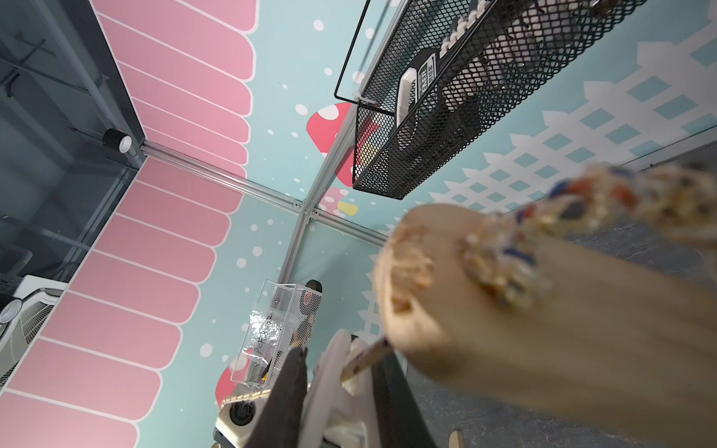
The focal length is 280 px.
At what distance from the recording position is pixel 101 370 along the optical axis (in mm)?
648

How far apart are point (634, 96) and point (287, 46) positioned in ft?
1.714

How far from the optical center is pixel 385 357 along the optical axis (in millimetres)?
90

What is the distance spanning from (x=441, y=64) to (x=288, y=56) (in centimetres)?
29.5

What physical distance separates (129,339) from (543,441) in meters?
0.890

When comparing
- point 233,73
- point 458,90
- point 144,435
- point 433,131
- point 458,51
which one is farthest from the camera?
point 144,435

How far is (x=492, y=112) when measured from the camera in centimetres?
28.2

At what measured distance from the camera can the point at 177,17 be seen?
0.454 m

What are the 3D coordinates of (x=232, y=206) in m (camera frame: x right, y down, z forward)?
(-0.405, -0.054, 0.869)

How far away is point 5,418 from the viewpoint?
568 mm

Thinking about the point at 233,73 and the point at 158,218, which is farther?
the point at 158,218

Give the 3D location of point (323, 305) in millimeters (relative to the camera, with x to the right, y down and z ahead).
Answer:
(-116, 238, 897)

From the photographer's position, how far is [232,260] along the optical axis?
825 millimetres

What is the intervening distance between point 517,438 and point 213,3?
2.734ft

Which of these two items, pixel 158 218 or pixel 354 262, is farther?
pixel 354 262

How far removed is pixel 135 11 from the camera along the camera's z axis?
0.460 m

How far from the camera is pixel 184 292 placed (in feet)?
2.482

